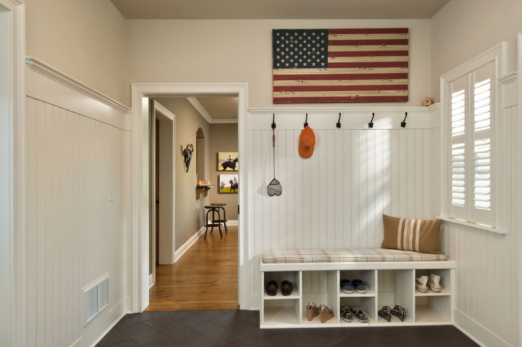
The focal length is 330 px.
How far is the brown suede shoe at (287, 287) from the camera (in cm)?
278.9
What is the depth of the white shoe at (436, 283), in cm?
280.1
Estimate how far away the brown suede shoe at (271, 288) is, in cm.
279.1
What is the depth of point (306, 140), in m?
3.020
